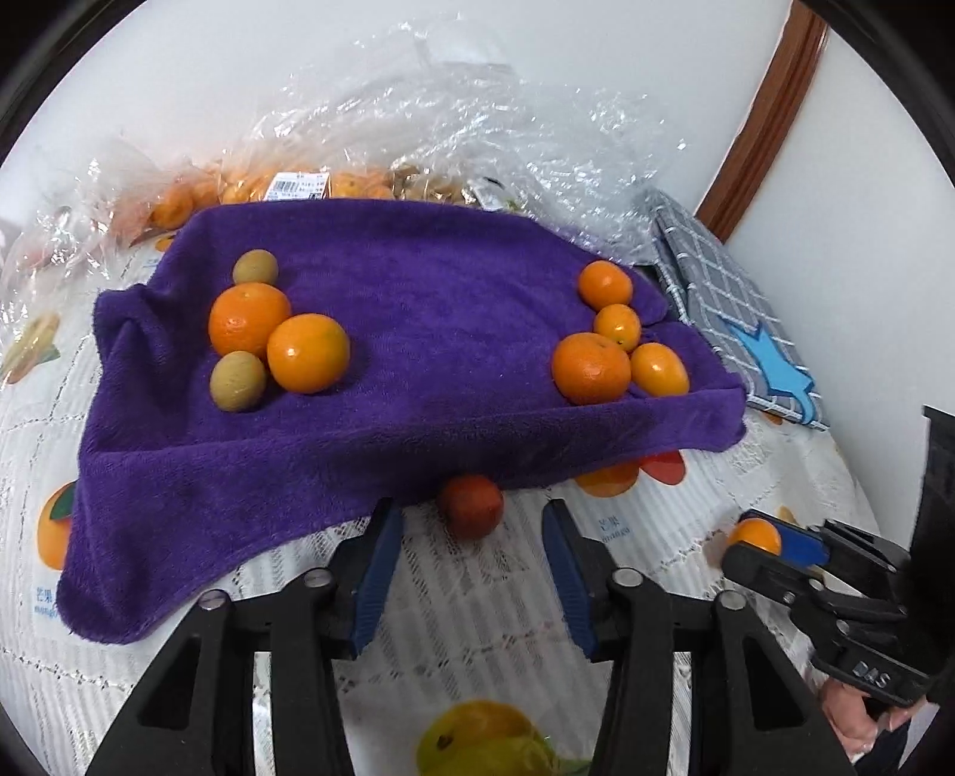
Given the small orange @ <757, 536> and the purple towel @ <418, 335>, return the one closer to the camera. Use a full sentence.
=> Of the two, the small orange @ <757, 536> and the purple towel @ <418, 335>, the one nearest the camera is the small orange.
Any idea how wide the reddish orange @ <472, 506> is (centimetres)? Use a full sentence.
=> The real-world width of the reddish orange @ <472, 506> is close to 2.2 cm.
Compute the depth of the reddish orange @ <472, 506> in camera coordinates. (Unit: centimetres) Use a full sentence.
=> Along the camera's viewing axis, the reddish orange @ <472, 506> is 11.8 cm out.
Say how far the reddish orange @ <472, 506> is from the small orange @ <757, 536>. (Unit: centimetres) Use a full sentence.
=> The real-world distance between the reddish orange @ <472, 506> and the small orange @ <757, 536> is approximately 13.3 cm.
